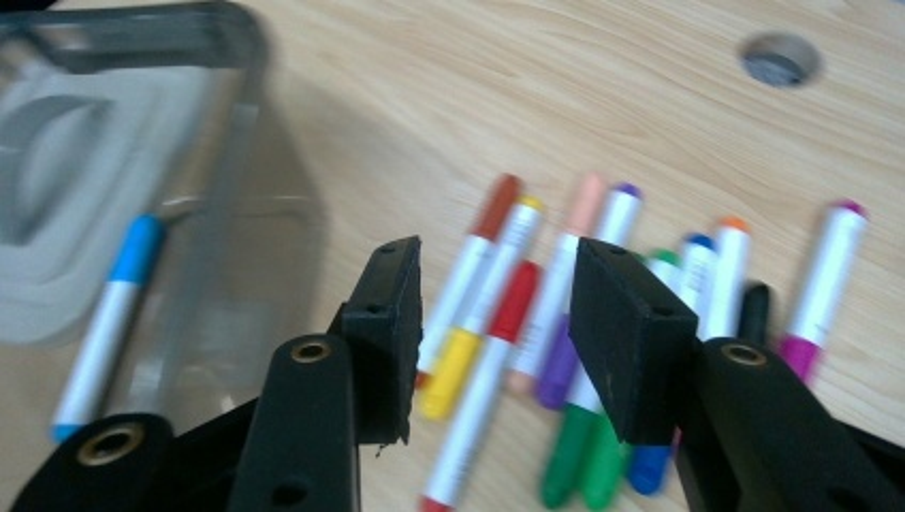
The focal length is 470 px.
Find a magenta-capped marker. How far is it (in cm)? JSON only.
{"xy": [551, 389], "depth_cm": 22.6}
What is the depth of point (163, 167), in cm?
32.4
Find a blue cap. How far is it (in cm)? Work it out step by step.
Position in the image: (137, 259)
Edge pixels: (126, 280), (153, 217)
Apparent size = √((153 − 126)² + (280 − 217)²) = 69 px
Physical size ≈ 4.3 cm
Distance = focal length × physical size / apparent size = 470 × 4.3 / 69 = 29.3 cm
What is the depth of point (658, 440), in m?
0.078
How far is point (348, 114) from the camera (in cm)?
33.2
